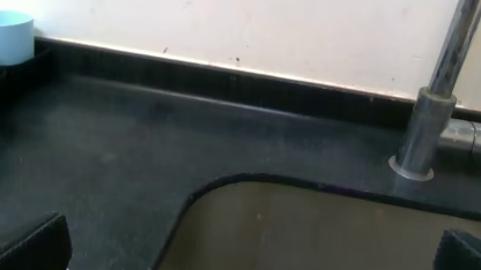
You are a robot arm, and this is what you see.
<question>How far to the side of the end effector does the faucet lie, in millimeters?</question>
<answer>Right 177 mm</answer>
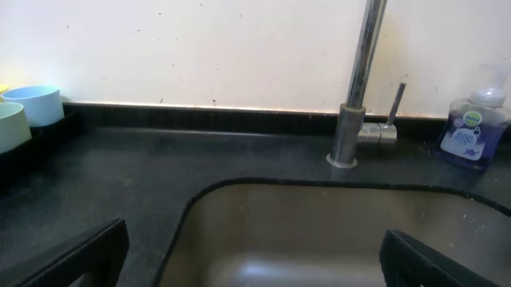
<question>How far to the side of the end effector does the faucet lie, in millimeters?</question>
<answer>Right 141 mm</answer>
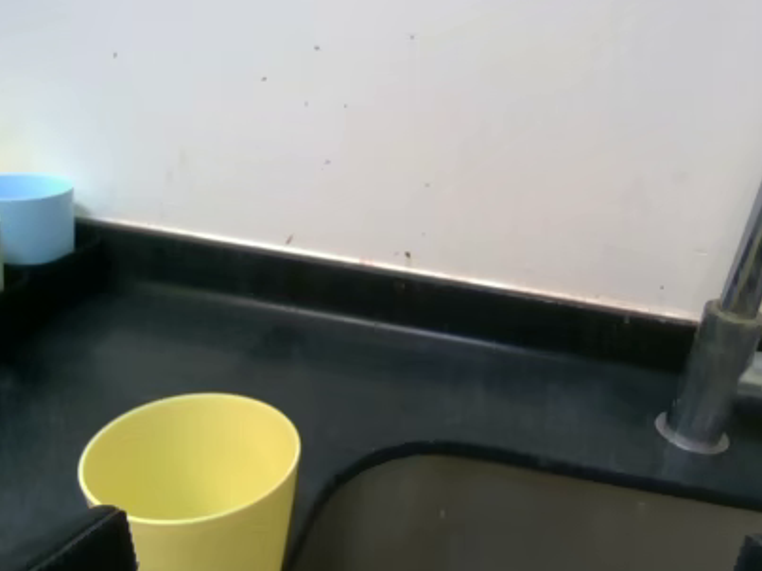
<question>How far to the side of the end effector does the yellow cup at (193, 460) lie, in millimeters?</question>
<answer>Left 105 mm</answer>
